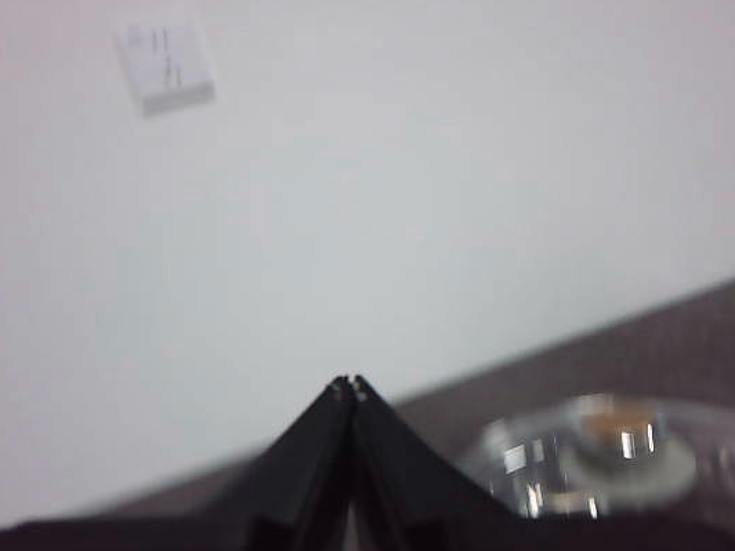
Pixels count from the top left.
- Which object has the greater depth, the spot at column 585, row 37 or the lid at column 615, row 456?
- The spot at column 585, row 37
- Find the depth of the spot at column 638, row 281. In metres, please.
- Approximately 0.945 m
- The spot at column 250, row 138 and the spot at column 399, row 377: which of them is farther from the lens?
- The spot at column 399, row 377
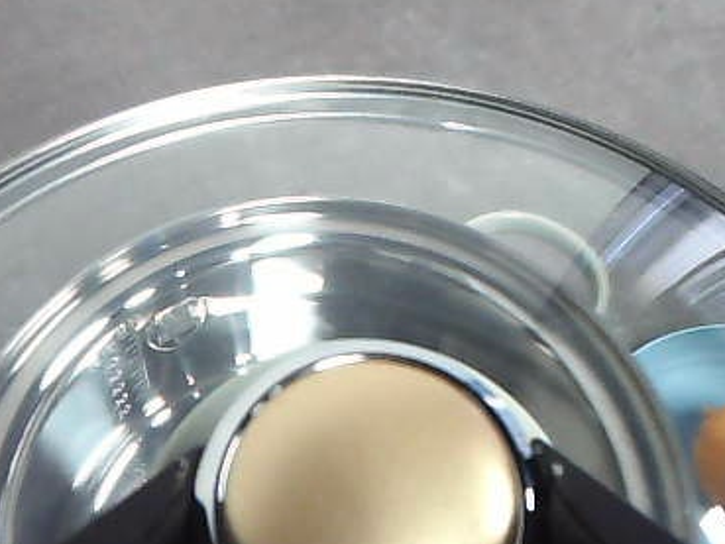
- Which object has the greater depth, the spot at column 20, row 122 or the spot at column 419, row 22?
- The spot at column 419, row 22
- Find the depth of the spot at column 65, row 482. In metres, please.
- Approximately 0.182 m
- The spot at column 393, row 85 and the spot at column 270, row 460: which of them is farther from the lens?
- The spot at column 393, row 85
